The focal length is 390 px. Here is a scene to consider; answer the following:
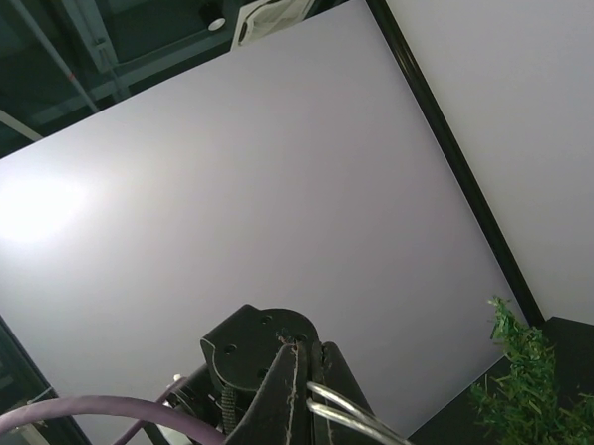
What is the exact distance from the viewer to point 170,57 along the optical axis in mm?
3686

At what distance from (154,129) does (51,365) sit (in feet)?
1.632

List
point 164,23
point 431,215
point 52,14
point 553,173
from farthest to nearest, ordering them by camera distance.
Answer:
point 164,23 > point 52,14 > point 431,215 > point 553,173

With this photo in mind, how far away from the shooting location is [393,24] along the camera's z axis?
929 millimetres

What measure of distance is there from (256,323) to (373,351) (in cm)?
75.9

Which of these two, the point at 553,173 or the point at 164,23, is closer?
the point at 553,173

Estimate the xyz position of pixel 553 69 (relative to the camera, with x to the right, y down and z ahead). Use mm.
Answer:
(441, -264, 664)

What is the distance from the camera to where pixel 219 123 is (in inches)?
32.62

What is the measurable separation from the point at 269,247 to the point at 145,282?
264mm

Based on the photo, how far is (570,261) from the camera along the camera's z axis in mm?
845

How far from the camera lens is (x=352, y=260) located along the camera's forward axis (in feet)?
2.957

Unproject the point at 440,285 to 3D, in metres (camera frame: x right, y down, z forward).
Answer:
(0.355, 0.156, 0.963)

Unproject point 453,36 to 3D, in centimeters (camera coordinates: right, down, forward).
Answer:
(32.7, -38.7, 80.7)

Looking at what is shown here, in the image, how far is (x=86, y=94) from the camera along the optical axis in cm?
349.0

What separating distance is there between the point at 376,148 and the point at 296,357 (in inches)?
35.16

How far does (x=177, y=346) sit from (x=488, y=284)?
77.6 cm

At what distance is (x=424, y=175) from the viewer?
37.91 inches

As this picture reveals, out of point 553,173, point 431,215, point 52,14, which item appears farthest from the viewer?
point 52,14

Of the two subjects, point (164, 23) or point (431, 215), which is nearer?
point (431, 215)

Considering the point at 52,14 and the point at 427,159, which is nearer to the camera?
the point at 427,159

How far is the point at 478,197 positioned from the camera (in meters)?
0.974

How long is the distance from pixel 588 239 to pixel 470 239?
10.23 inches

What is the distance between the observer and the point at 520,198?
0.876 meters
